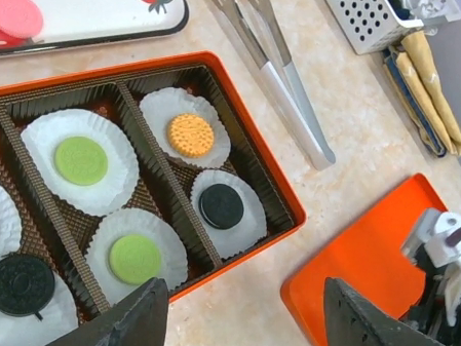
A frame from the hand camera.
Operator: If this photo were flipped vertically, would the orange cookie at (190, 131) appear on the right or left side of the gripper?
Robot: left
Operator: If the robot finishes with the orange cookie at (190, 131) and moves on to the pink cookie at (14, 13), is its sideways motion in the image to the left or right?
Robot: left
Operator: As the camera sees it, are both 'the gripper isn't right of the pink cookie at (14, 13)' and 'the pink cookie at (14, 13) isn't left of the gripper' true?
Robot: no
Operator: If you slide a sheet of paper up over the printed photo from its bottom edge, which of the orange cookie at (190, 131) or the pink cookie at (14, 13) gets hidden first?
Robot: the orange cookie
